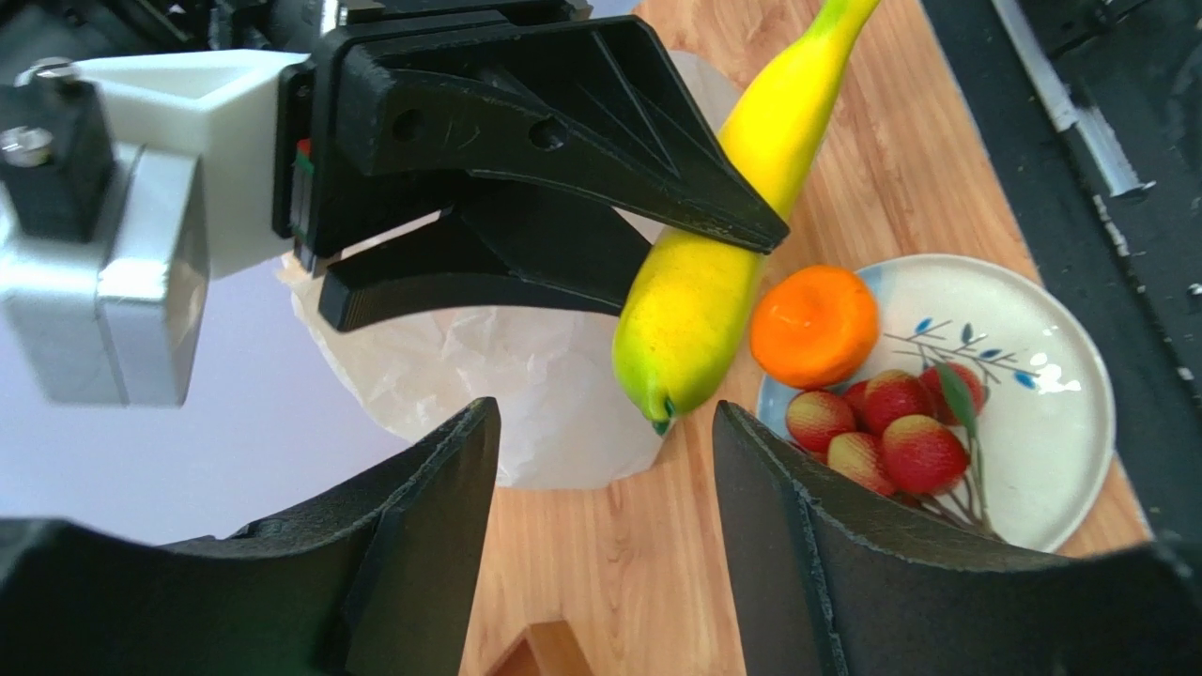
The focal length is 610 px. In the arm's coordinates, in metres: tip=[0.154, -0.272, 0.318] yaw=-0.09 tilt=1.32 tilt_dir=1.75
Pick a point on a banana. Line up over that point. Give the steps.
Banana: pixel (695, 300)
Going straight down, the gripper lands at: (943, 488)
Error right in the picture ~ 0.010 m, ignoring height (the point only appears left of the landing spot because of the viewpoint)
Error up in the picture ~ 0.036 m
Picture right, in the arm's axes = (cos(yaw), sin(yaw)) = (cos(-0.09), sin(-0.09)) = (0.996, -0.090)
Picture up, in the arm's axes = (-sin(yaw), cos(yaw)) = (0.090, 0.996)
Move = error right * picture right + error up * picture up = 0.010 * (0.996, -0.090) + 0.036 * (0.090, 0.996) = (0.013, 0.035) m
Target = tip + move = (0.154, -0.272) + (0.013, 0.035) = (0.167, -0.237) m
Length of the move = sqrt(0.013**2 + 0.035**2) = 0.037 m
Lined up before moving (within 0.02 m)? 0.037 >= 0.02, so no
